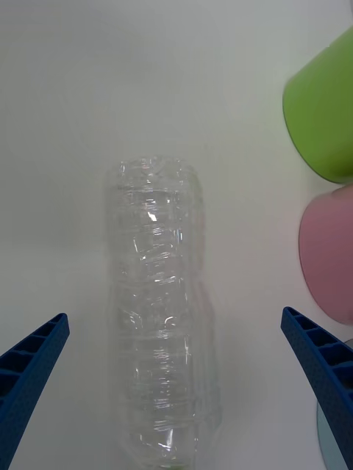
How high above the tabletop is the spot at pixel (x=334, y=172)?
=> It's 0.6 in up.
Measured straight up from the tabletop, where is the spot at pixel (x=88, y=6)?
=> It's 0.0 in up.
